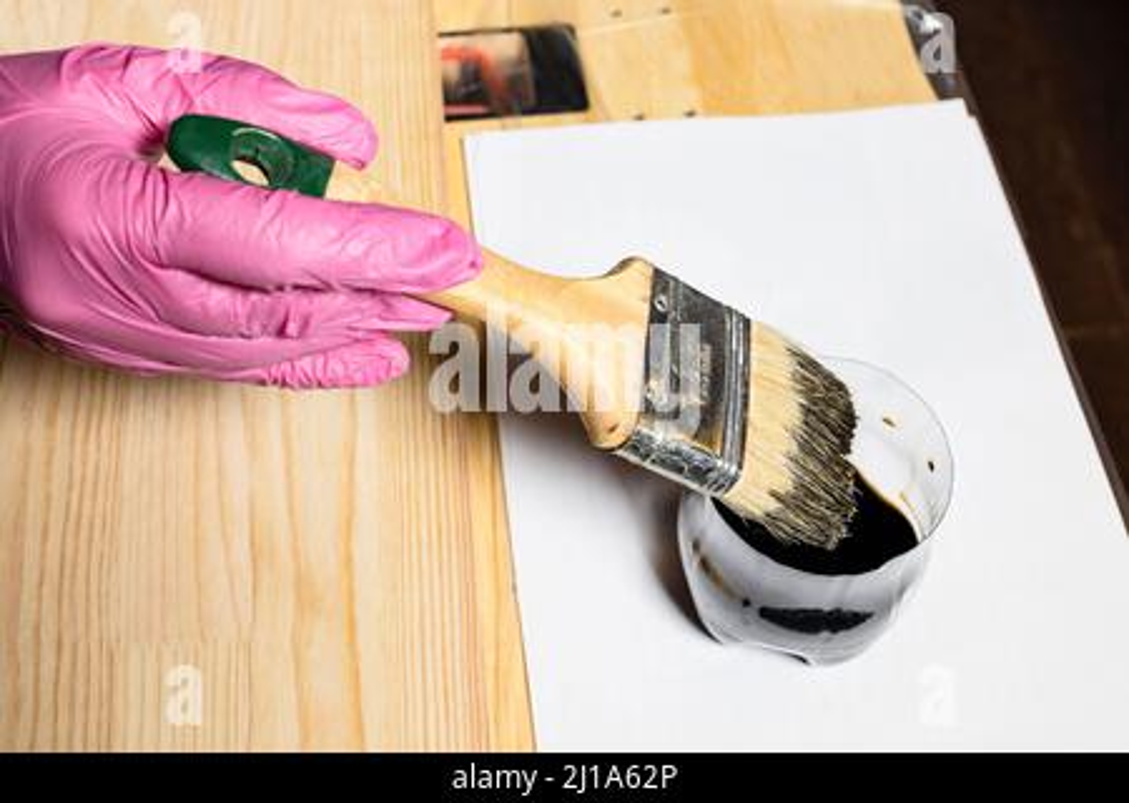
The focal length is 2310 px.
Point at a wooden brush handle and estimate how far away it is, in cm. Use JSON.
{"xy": [558, 324], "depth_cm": 73.3}
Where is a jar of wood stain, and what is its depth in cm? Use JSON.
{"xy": [846, 573], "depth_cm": 77.5}
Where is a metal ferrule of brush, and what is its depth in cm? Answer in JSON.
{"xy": [693, 390], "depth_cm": 73.9}
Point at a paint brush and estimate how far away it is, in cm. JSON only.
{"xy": [630, 357], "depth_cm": 73.5}
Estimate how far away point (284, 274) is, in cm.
71.4
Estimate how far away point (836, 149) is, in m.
0.954
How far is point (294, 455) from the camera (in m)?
0.824
